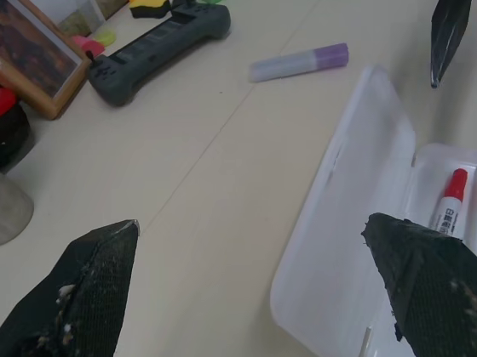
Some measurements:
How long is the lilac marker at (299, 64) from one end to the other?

about 111 mm

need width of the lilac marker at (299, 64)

about 26 mm

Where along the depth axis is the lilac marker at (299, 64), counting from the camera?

about 379 mm

